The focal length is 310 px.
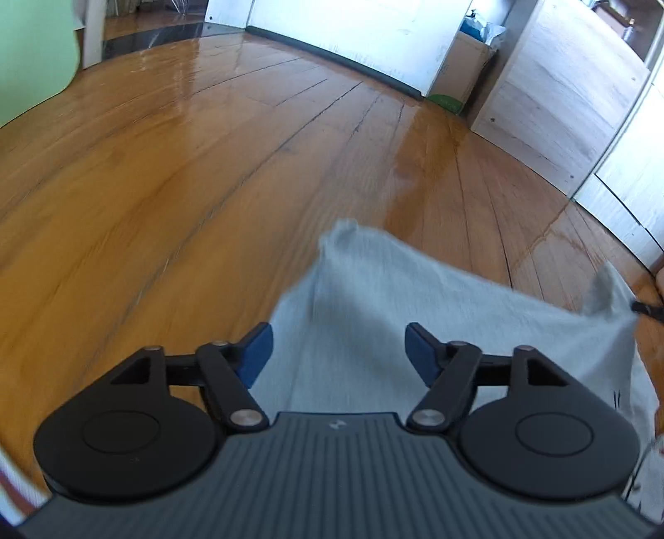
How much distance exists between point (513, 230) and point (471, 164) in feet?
0.632

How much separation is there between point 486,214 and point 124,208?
0.451 meters

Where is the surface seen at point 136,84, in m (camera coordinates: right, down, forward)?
(-0.315, -0.295, 0.356)

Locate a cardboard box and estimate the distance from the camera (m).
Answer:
(457, 71), 0.686 m

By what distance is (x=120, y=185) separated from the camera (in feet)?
0.731

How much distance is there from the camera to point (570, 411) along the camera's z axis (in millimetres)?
53

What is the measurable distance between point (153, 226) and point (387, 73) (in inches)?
30.88

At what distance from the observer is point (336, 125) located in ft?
1.421

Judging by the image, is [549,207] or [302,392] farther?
[549,207]

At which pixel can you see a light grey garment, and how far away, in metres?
[374, 299], 0.235 metres

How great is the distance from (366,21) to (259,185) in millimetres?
719

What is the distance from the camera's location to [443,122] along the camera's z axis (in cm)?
69.2

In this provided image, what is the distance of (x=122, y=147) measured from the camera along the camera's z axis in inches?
10.04

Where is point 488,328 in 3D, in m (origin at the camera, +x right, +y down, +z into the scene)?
(0.143, 0.055, 0.259)

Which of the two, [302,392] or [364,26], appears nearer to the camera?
[302,392]

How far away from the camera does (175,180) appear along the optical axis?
9.82 inches

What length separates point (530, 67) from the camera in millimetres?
558

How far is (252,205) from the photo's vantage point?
0.261m

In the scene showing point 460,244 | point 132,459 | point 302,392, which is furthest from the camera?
point 460,244
